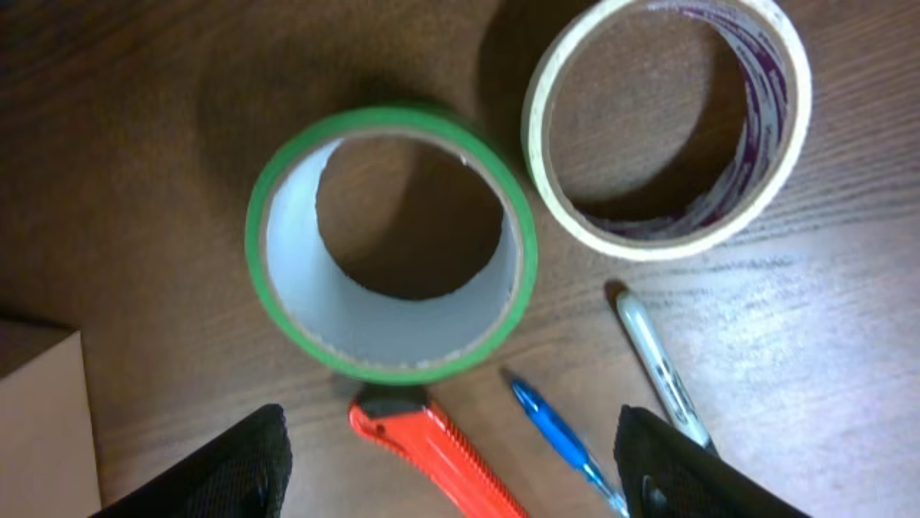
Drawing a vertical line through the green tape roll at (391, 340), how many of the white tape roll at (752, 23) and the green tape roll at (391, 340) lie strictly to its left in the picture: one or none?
None

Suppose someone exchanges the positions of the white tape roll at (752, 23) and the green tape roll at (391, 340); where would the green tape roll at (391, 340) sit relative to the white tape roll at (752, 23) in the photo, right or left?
Right

